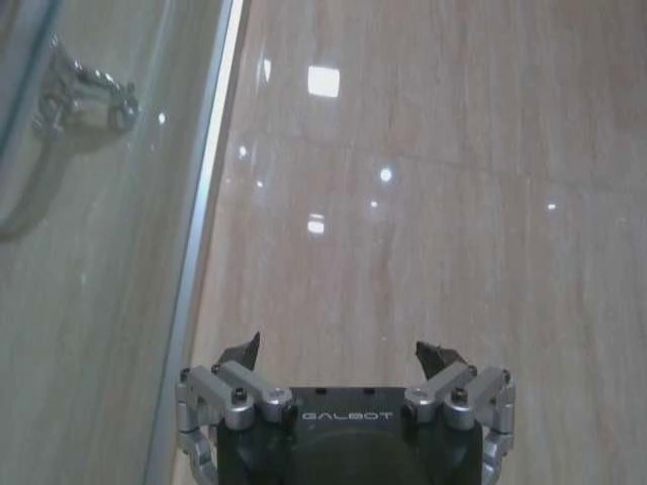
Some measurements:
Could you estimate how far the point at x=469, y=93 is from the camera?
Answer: 74.0 centimetres.
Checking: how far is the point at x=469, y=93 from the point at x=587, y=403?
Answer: 52.0 centimetres.
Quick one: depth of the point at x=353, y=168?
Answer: 68.3 centimetres.
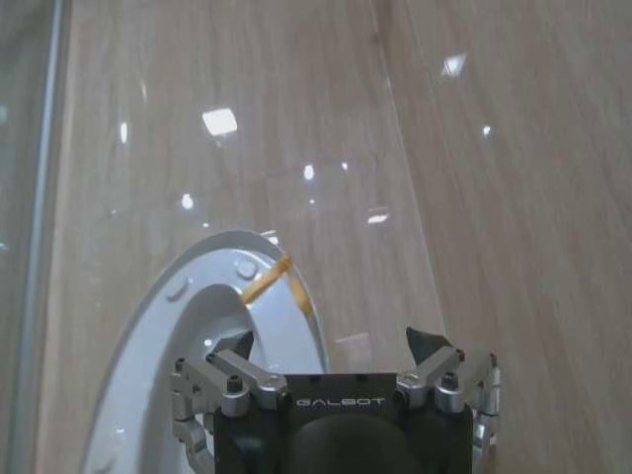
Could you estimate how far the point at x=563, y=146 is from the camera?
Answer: 34.1 centimetres.
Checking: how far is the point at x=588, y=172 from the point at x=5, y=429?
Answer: 117.9 centimetres.
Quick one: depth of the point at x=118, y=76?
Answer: 103.0 centimetres.
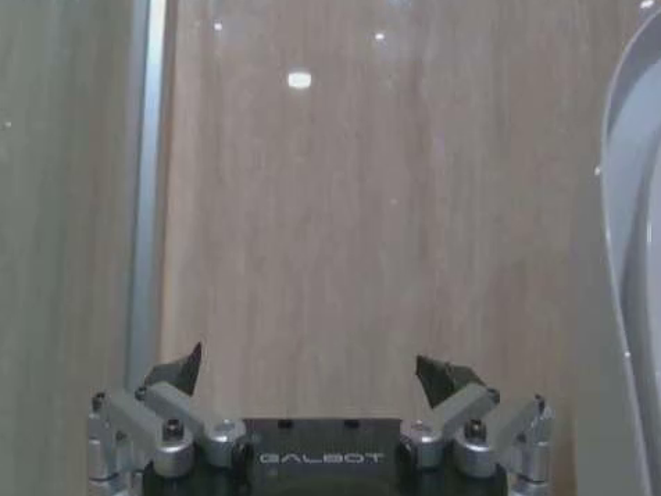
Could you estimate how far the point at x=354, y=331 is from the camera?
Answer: 59.2 centimetres.
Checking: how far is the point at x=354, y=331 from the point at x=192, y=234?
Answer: 23.6 centimetres.
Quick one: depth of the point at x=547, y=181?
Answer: 63.7 centimetres.
